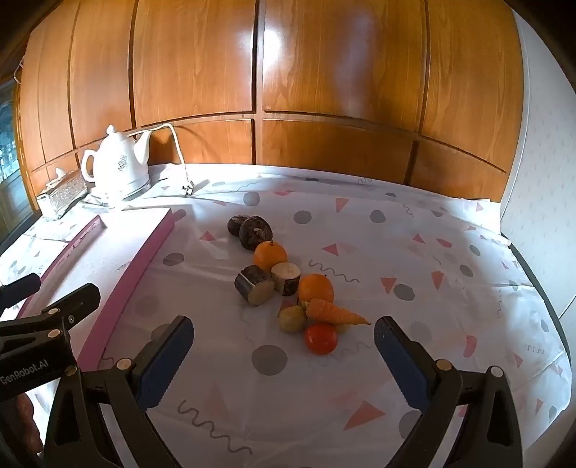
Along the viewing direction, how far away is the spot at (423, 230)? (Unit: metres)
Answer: I'd estimate 0.359 m.
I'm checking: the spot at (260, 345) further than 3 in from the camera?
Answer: yes
